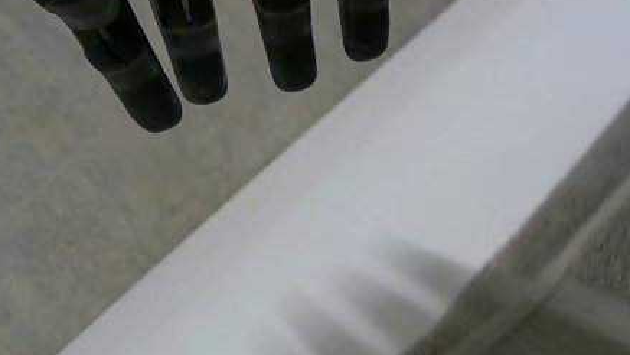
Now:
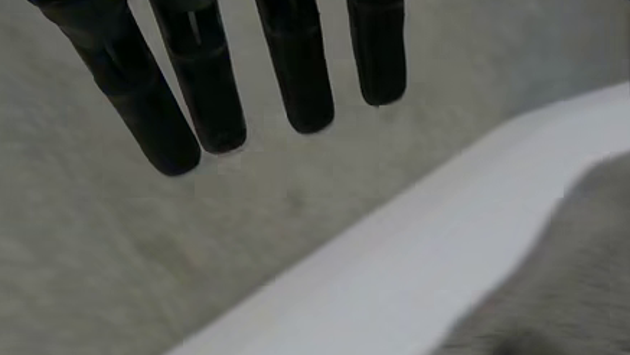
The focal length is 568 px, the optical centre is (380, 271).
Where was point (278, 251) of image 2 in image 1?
out of view
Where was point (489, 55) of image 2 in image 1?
out of view
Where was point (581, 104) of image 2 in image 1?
out of view
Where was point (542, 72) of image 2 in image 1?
out of view
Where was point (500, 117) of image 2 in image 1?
out of view
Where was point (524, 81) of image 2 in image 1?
out of view
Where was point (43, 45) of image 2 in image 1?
out of view
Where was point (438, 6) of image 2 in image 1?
out of view
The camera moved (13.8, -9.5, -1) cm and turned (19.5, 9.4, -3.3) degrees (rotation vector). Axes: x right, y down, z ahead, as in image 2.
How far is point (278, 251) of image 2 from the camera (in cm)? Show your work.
Same point in image 1: out of view, so can't triangulate
Estimated depth ≈ 72.9 cm
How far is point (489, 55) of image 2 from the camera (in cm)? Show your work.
Same point in image 1: out of view, so can't triangulate
Estimated depth ≈ 95.5 cm
